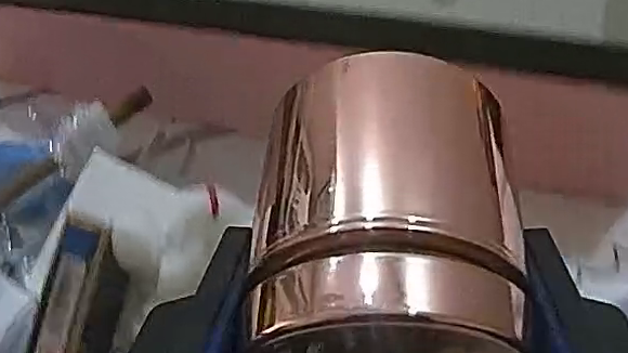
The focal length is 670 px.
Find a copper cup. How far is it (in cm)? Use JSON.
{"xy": [386, 259], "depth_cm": 8.7}
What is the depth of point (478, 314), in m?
0.082
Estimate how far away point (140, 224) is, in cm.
15.6
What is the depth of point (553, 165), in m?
0.192
